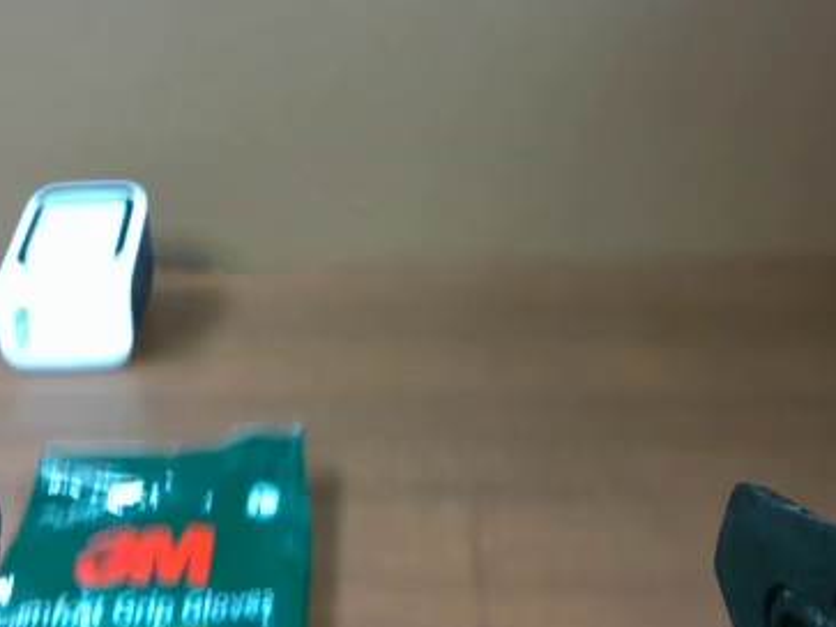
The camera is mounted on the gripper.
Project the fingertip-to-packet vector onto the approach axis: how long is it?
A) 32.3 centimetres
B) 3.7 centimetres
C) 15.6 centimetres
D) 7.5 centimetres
C
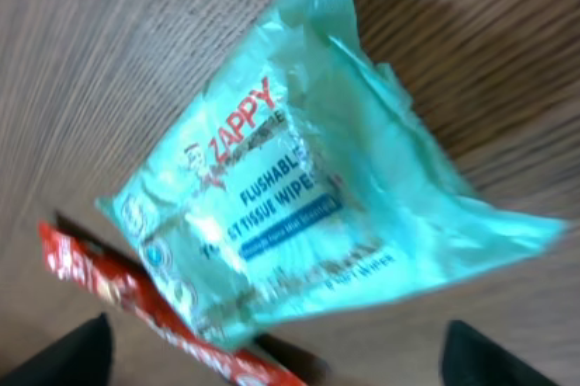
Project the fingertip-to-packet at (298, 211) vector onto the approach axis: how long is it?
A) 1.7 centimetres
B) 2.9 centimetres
B
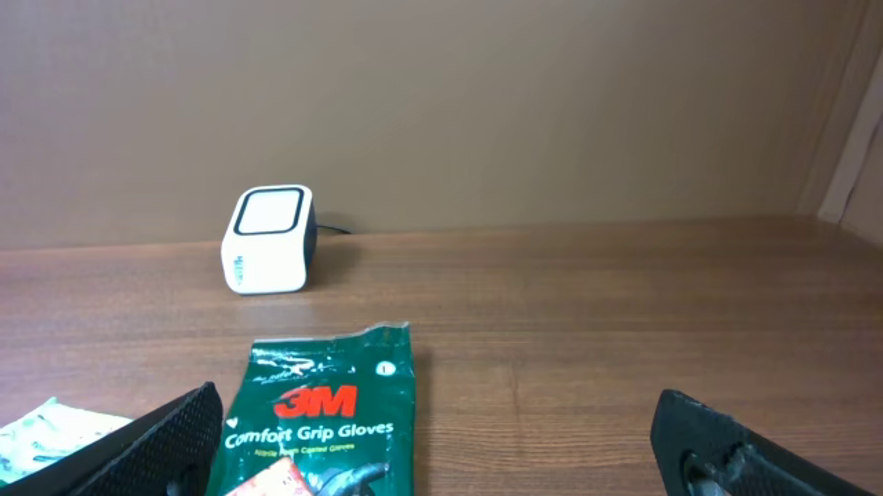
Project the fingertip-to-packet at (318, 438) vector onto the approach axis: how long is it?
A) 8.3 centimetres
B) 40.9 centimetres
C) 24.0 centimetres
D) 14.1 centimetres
D
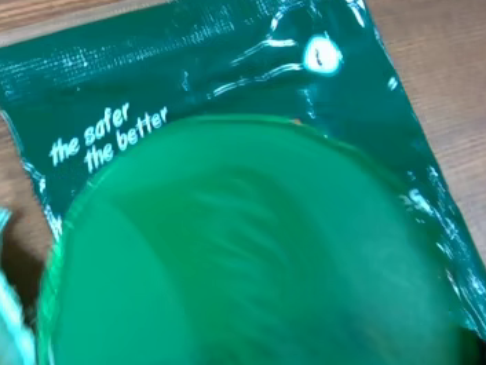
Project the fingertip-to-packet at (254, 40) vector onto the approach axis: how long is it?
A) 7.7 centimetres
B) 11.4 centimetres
B
